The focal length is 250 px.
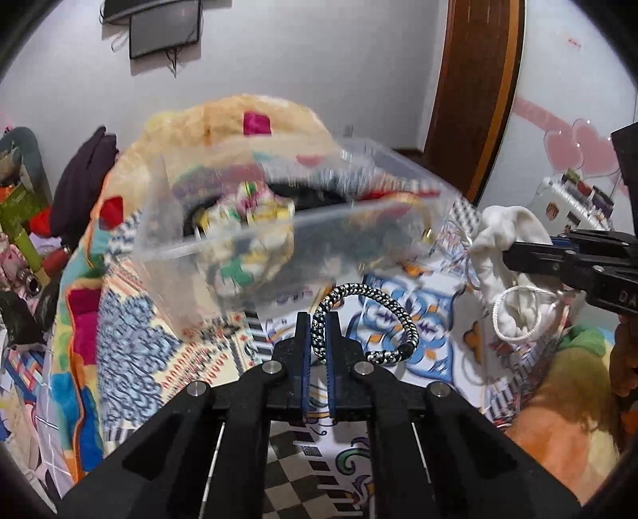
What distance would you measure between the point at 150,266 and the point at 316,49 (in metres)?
1.698

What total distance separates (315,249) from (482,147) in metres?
2.026

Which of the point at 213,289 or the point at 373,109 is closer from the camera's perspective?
the point at 213,289

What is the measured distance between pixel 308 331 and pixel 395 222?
0.365 feet

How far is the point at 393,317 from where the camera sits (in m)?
0.181

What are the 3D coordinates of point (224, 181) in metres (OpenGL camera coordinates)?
(-0.120, 0.096, -0.282)

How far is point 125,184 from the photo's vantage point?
455 mm

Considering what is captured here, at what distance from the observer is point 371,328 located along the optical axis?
173mm

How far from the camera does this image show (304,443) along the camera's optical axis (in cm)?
10.8

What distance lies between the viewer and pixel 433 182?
220 mm

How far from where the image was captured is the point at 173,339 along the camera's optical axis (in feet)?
0.477

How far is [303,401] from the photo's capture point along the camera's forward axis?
68mm

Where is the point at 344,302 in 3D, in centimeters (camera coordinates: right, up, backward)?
(1.9, -3.5, -19.0)

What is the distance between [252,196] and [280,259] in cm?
6.1

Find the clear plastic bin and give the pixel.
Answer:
(279, 240)

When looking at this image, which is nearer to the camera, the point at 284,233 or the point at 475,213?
the point at 284,233

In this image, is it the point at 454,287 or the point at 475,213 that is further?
the point at 475,213

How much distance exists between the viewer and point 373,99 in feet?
5.207
